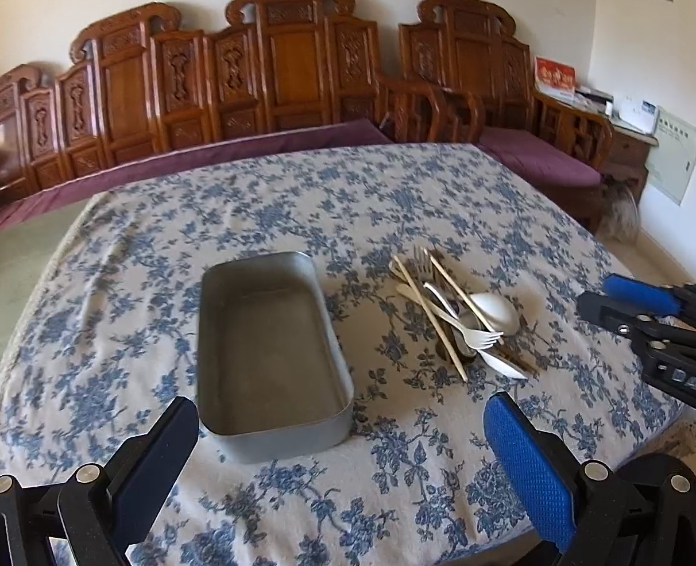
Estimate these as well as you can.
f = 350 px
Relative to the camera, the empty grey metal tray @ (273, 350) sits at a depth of thirty-five centimetres.
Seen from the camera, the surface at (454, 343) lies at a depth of thirty-five centimetres.
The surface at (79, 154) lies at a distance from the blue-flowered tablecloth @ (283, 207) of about one hundred twenty-five centimetres.
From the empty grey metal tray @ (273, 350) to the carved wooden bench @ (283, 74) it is one hundred twenty-six centimetres.
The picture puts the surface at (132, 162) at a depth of one hundred eighteen centimetres.
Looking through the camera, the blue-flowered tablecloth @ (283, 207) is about fifty-eight centimetres away.
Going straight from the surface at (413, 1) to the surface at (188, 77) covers one hundred two centimetres.
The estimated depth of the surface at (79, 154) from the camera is one hundred twelve centimetres.
